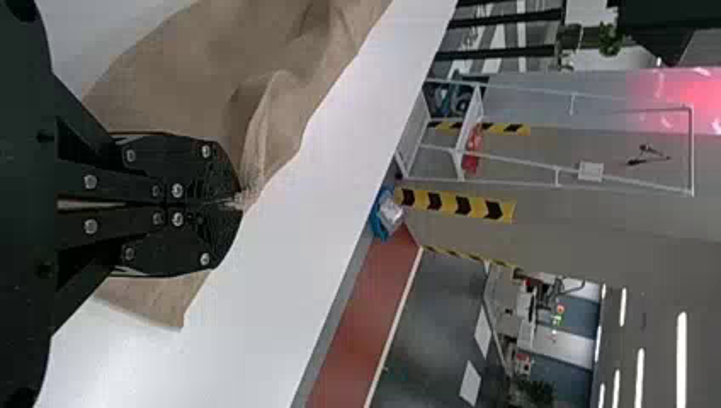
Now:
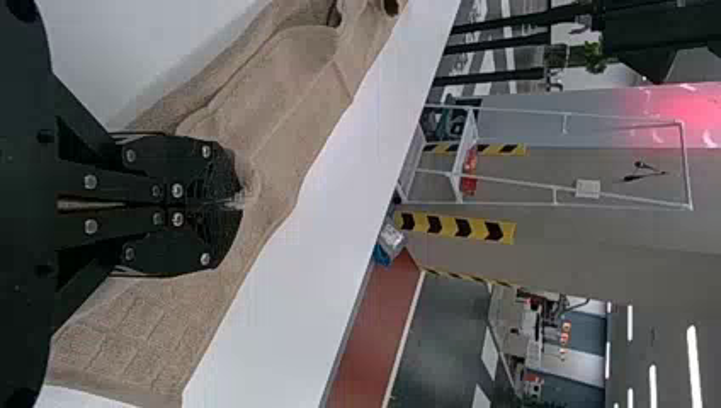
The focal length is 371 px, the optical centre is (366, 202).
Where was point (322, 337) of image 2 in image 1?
[314, 296]
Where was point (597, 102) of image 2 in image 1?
[607, 84]
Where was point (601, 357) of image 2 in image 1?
[591, 340]
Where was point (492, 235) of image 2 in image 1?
[491, 214]
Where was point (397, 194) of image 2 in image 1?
[397, 168]
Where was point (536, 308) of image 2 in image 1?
[531, 290]
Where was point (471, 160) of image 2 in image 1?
[475, 138]
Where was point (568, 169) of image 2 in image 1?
[573, 150]
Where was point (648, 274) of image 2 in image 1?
[644, 259]
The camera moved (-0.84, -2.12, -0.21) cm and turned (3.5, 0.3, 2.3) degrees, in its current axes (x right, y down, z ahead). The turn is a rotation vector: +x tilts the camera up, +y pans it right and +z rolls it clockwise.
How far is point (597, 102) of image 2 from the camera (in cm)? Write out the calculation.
In image 1: (607, 84)
Lens distortion: small
Corrected for the turn = (607, 84) rotated by (-3.5, -0.3, -2.3) degrees = (596, 100)
Shift in y = 100 - 102 = -2 px, too small to triangulate
Estimated depth ≈ 250.4 cm
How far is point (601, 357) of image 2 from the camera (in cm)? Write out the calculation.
In image 1: (591, 340)
Lens distortion: small
Corrected for the turn = (591, 340) rotated by (-3.5, -0.3, -2.3) degrees = (600, 357)
Shift in x = 600 - 601 = -1 px, too small to triangulate
Estimated depth ≈ 1185.5 cm
